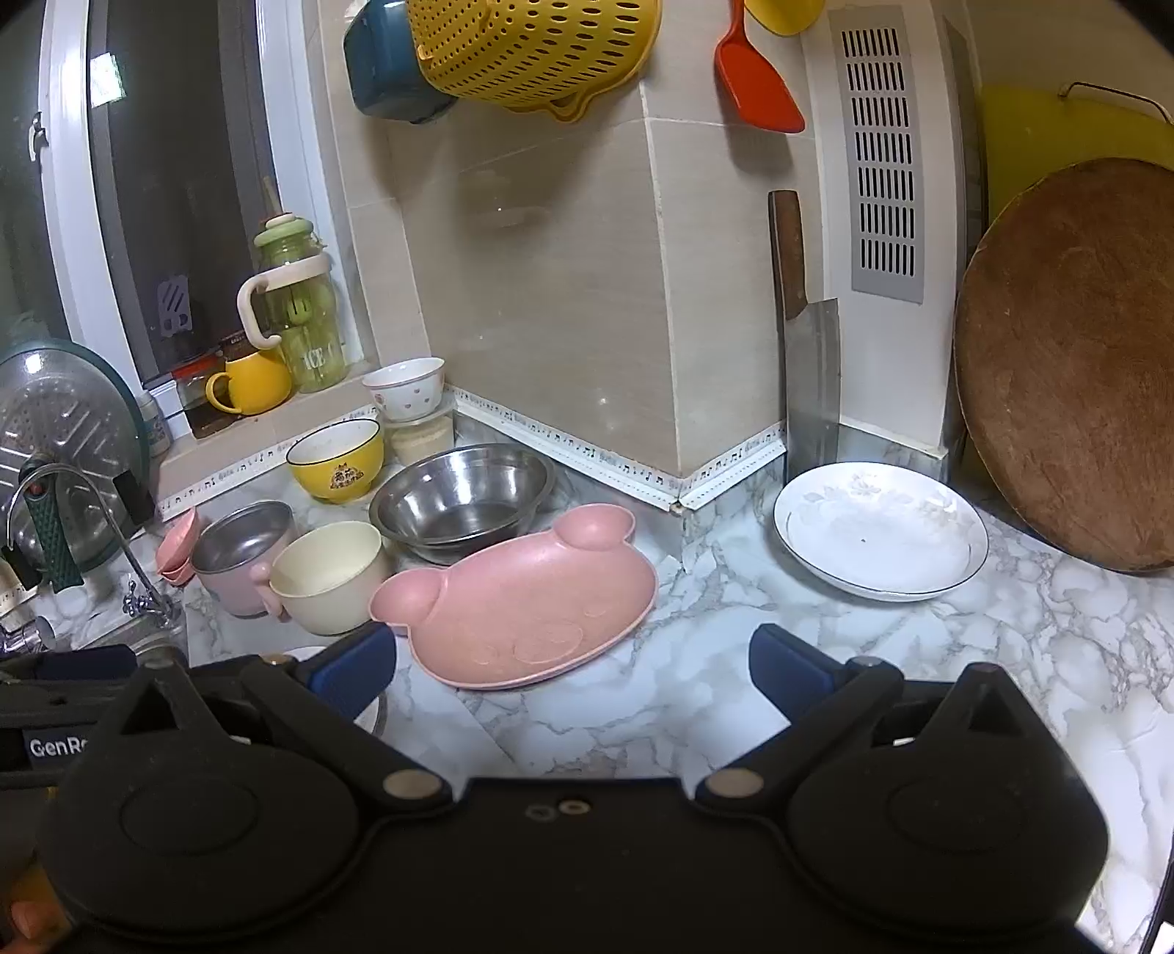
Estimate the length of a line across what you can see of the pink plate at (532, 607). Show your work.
Actual span: about 19.6 cm
Opposite edges: (411, 649), (648, 561)
Span in pixels = sqrt((648 - 411)^2 + (649 - 561)^2) = 253 px
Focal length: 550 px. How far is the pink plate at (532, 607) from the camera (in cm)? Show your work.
Distance from the camera = focal length * actual span / span in pixels = 550 * 19.6 / 253 = 42.6 cm
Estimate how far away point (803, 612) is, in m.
0.396
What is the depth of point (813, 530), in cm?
47.7
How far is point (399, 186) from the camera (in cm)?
62.8
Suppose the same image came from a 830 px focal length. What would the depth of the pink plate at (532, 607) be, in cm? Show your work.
Distance from the camera = focal length * actual span / span in pixels = 830 * 19.6 / 253 = 64.3 cm
